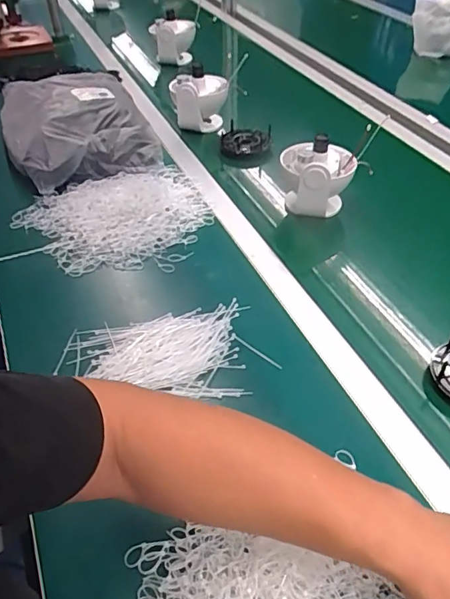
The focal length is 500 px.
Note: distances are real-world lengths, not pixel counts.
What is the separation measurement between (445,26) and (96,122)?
971 mm

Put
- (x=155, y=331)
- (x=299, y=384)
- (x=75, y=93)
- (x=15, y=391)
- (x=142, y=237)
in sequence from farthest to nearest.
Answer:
(x=75, y=93) > (x=142, y=237) > (x=155, y=331) > (x=299, y=384) > (x=15, y=391)

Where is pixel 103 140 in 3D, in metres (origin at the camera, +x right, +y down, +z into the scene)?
(-0.218, -0.283, 0.924)

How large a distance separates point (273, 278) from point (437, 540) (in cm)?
51.2

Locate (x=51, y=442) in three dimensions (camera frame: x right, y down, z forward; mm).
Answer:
(-102, 85, 285)

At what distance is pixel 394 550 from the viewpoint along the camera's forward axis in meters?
0.307

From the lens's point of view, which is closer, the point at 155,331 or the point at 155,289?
the point at 155,331

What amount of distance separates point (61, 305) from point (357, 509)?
0.497 meters

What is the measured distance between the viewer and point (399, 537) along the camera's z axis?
12.14 inches

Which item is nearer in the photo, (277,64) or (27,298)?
(27,298)

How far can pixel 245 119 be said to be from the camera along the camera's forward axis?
44.24 inches

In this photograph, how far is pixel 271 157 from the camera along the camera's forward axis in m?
0.981

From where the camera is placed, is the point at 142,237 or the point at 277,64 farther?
the point at 277,64

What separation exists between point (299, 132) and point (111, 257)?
602mm

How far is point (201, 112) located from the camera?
1.076 metres

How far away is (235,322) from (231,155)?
0.469 metres

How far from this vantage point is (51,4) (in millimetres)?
1621

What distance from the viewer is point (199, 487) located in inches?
12.76

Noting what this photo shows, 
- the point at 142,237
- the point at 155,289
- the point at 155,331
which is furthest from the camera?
the point at 142,237

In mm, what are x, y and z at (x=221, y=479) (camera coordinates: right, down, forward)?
(-3, 122, 325)

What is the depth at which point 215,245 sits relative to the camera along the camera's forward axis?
77.4 centimetres

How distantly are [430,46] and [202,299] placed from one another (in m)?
1.159

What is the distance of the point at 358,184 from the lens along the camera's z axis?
840 mm
